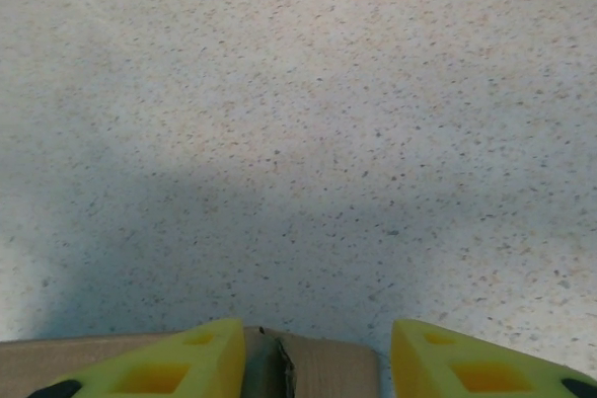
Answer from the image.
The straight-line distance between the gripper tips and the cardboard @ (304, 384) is 19 millimetres.
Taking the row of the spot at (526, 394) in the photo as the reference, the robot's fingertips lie above it.
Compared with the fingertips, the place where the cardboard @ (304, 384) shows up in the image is lower.
